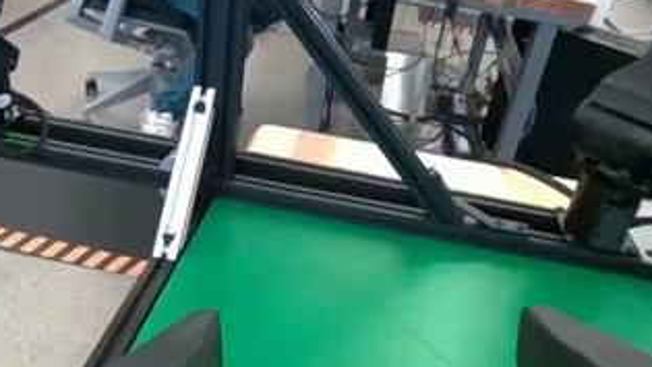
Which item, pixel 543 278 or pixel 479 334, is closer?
pixel 479 334

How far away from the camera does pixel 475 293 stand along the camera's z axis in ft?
1.83

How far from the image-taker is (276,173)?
0.67 meters

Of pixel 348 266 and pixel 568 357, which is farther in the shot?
pixel 348 266

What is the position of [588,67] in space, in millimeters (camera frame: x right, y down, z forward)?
(804, -351, 2105)

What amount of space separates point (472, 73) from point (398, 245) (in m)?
2.21

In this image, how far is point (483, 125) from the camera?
100.85 inches

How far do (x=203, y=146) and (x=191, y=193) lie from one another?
0.05 m

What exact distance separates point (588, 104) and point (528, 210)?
0.12m

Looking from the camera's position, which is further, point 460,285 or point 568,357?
point 460,285

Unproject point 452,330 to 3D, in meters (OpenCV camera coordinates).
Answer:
(0.097, 0.113, 0.512)

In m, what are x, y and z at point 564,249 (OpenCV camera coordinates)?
(0.215, 0.061, 0.612)

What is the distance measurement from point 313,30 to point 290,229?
173 millimetres

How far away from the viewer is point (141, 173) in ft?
2.10

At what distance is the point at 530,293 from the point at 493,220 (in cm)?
8.4

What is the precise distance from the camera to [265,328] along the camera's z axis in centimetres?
48.4

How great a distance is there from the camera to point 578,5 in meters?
1.80

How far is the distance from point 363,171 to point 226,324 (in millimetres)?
271

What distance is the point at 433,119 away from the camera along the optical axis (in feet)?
8.32

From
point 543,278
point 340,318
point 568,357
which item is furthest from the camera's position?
point 543,278

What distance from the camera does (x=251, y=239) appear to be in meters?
0.58

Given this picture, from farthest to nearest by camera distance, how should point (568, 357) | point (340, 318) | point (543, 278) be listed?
1. point (543, 278)
2. point (340, 318)
3. point (568, 357)

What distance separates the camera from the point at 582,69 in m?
2.12
